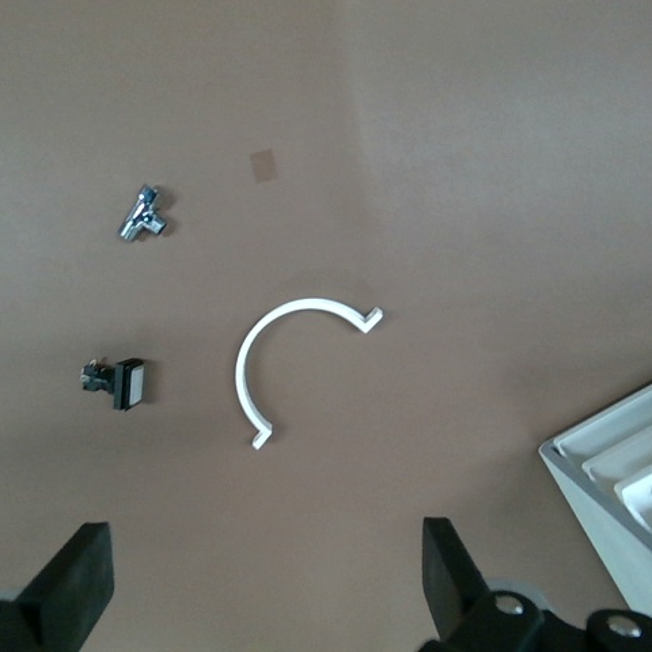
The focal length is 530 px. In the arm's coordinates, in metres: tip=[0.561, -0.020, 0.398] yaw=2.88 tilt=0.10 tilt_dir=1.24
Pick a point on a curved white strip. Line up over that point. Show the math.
Curved white strip: at (367, 322)
Going straight down, the gripper lands at: (296, 317)
Error right in the image ~ 0.075 m
Error up in the image ~ -0.004 m
Image right, in the arm's axes = (cos(yaw), sin(yaw)) = (cos(2.88), sin(2.88)) = (-0.966, 0.259)
Image up, in the arm's axes = (-sin(yaw), cos(yaw)) = (-0.259, -0.966)
Move = error right * image right + error up * image up = 0.075 * (-0.966, 0.259) + (-0.004) * (-0.259, -0.966) = (-0.071, 0.023) m
New position = tip + move = (0.561, -0.020) + (-0.071, 0.023) = (0.490, 0.003) m
Distance to move = sqrt((-0.071)**2 + 0.023**2) = 0.075 m
Lined up already (within 0.02 m)? 0.075 >= 0.02, so no
